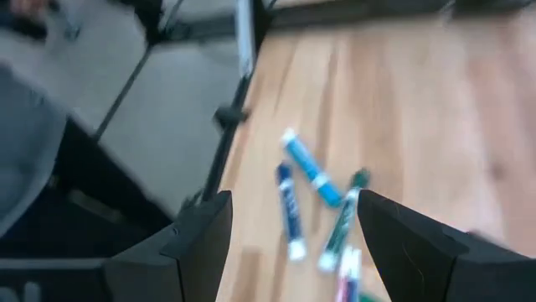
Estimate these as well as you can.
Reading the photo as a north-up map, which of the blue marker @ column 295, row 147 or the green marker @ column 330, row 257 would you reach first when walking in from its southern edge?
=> the green marker
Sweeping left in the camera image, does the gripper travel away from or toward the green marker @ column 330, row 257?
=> away from
